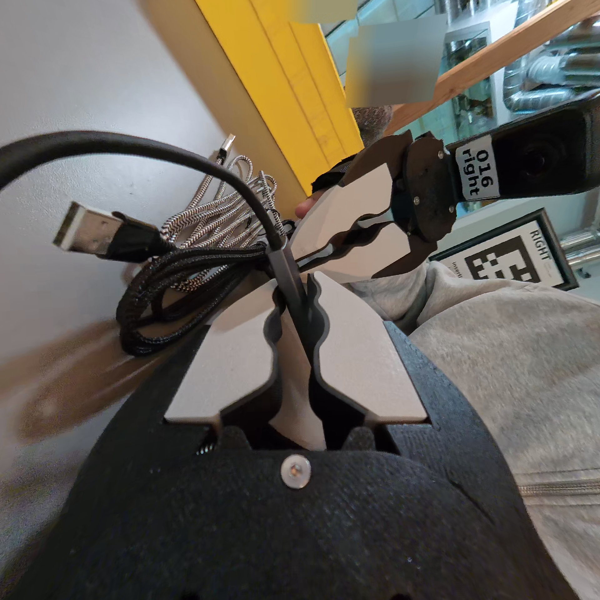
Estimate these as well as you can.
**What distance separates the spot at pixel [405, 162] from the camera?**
It's about 17 cm away.

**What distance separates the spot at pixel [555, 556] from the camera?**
It's about 19 cm away.

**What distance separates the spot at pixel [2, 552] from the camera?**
It's about 6 cm away.

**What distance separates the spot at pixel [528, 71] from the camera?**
It's about 281 cm away.

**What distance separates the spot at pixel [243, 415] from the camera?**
It's about 7 cm away.

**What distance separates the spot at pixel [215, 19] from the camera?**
It's about 27 cm away.

